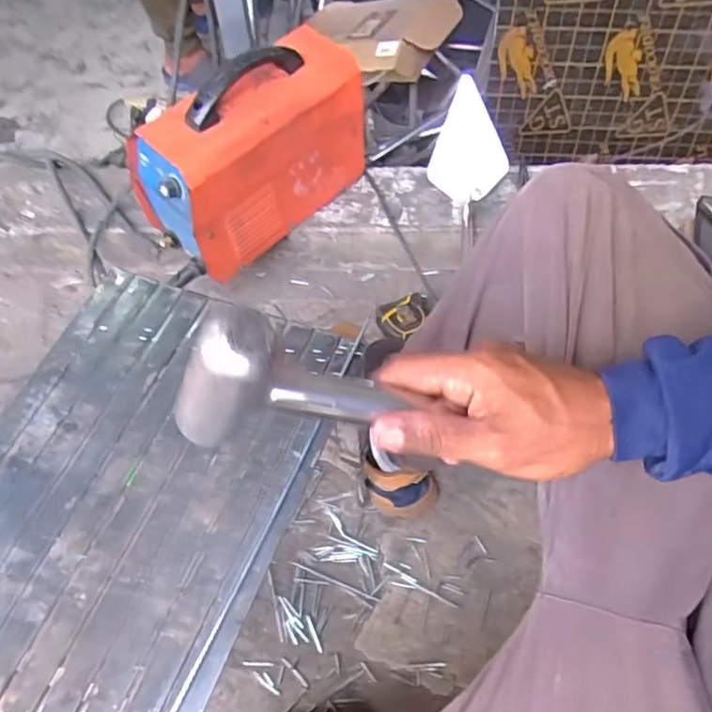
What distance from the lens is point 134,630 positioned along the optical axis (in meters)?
0.390

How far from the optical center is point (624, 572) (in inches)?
13.78

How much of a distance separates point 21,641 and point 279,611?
414 millimetres

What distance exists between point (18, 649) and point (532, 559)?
611mm

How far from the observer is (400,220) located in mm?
987

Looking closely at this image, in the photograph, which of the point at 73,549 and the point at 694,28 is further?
the point at 694,28

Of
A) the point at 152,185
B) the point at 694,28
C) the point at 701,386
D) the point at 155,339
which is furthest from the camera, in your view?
the point at 694,28

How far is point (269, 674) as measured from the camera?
0.717 m

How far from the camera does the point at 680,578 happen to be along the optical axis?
0.340 m

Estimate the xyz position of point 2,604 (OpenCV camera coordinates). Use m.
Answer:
(-0.243, 0.171, 0.401)

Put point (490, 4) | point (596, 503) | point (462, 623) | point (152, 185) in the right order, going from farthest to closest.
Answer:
point (490, 4), point (152, 185), point (462, 623), point (596, 503)

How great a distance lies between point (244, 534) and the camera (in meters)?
0.424

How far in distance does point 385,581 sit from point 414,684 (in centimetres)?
12.8

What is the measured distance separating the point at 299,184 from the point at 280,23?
2.701 feet

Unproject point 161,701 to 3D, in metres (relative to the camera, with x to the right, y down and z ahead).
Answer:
(-0.125, 0.222, 0.367)

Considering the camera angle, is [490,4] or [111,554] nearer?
[111,554]

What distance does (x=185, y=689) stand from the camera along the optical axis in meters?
0.370

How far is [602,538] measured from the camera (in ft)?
1.204

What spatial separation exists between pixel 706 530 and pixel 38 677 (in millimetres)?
435

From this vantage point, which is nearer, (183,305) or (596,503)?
(596,503)

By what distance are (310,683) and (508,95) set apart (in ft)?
3.153

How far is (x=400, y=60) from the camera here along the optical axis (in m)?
1.318

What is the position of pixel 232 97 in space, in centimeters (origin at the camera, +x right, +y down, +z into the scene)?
(-16.0, -33.4, 81.0)
